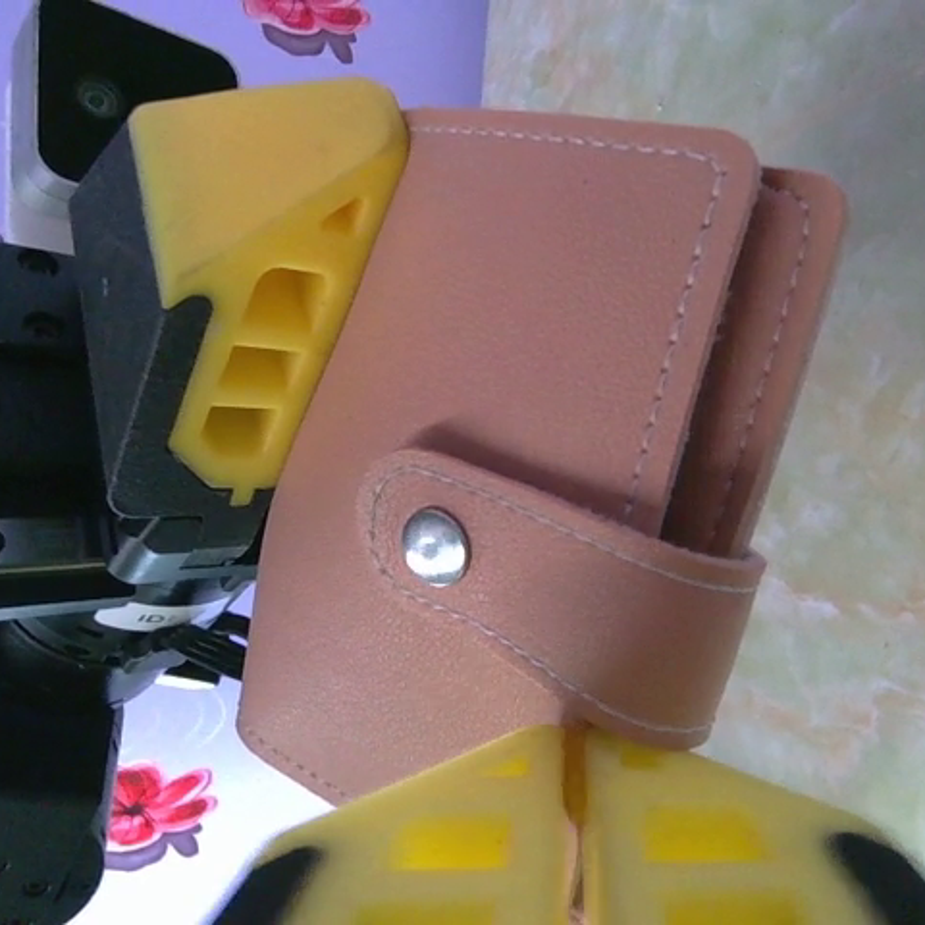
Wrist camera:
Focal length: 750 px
### Is the brown card holder at pixel (515, 367) positioned less than 4 inches from the arm's fingertips? (Y/N)
Y.

